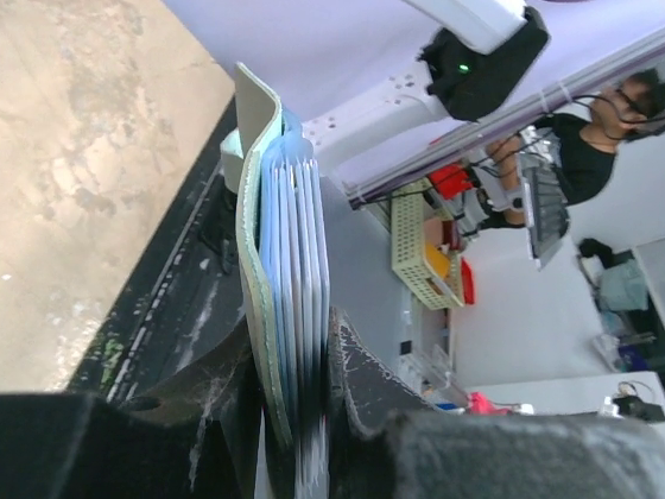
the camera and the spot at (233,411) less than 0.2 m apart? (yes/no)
yes

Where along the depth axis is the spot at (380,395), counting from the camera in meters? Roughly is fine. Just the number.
0.08

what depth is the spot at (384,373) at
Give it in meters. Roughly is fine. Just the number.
0.09

